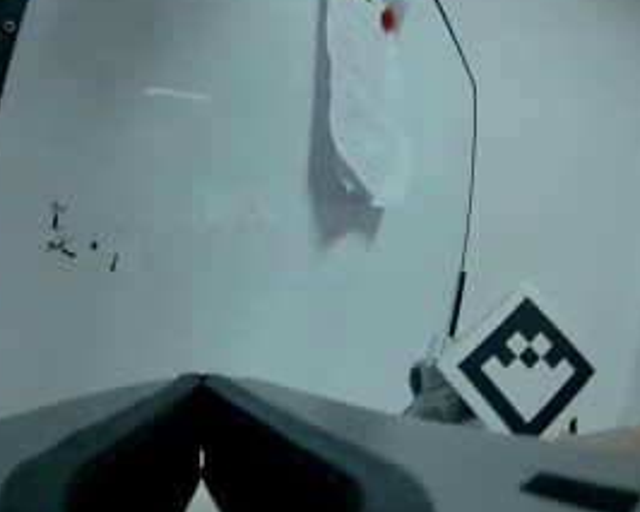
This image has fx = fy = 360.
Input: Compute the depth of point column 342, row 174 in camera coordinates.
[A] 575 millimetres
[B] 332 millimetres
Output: B
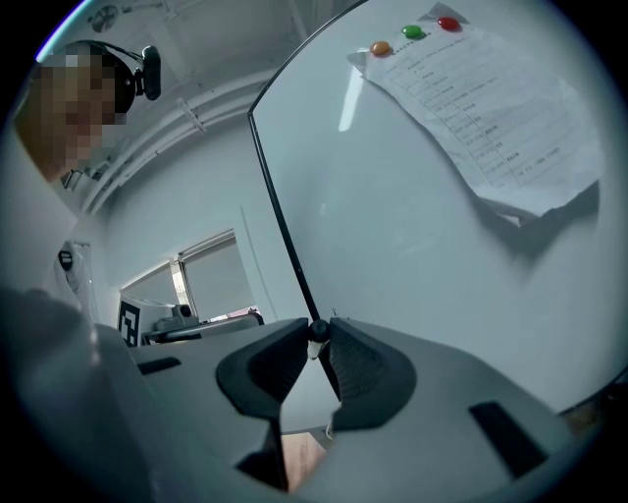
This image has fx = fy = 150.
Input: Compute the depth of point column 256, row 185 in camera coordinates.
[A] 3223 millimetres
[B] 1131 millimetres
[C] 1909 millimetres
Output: B
